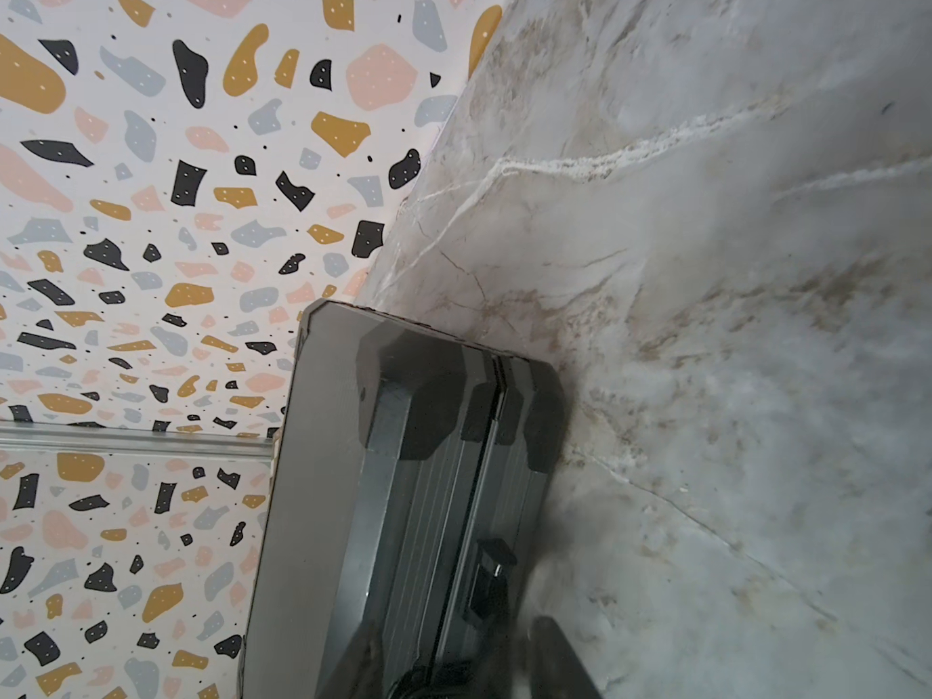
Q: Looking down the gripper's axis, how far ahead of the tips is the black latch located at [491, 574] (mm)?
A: about 89 millimetres
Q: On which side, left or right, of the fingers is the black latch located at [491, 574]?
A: right
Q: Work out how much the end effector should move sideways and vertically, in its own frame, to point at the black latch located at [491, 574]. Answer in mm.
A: 15 millimetres to the right, 79 millimetres down
